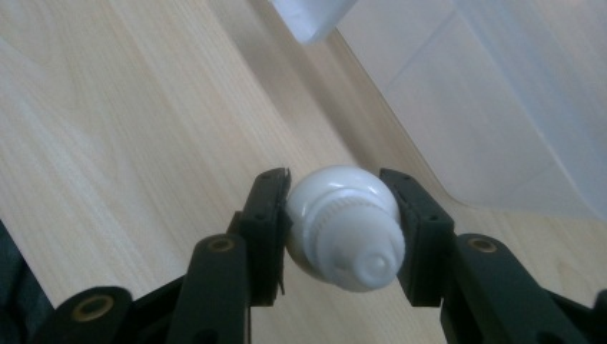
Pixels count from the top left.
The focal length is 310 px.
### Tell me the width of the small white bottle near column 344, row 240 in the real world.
2.7 centimeters.

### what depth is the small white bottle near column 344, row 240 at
6.8 centimeters.

